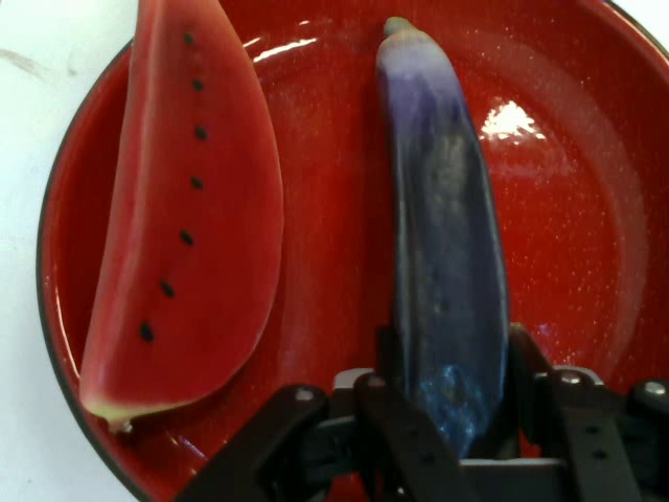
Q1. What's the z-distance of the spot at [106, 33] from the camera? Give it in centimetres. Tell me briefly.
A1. It's about 29.2 centimetres away.

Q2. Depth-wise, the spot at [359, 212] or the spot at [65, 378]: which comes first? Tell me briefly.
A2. The spot at [65, 378], by the look of it.

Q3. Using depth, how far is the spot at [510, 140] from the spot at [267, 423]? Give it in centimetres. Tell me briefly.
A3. About 17.4 centimetres apart.

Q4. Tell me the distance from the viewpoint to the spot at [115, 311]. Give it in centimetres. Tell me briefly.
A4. It's about 16.5 centimetres away.

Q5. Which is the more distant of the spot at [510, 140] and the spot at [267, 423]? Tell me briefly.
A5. Farther: the spot at [510, 140]

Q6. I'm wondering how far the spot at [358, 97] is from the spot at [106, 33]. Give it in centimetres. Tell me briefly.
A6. Roughly 12.3 centimetres in a straight line.

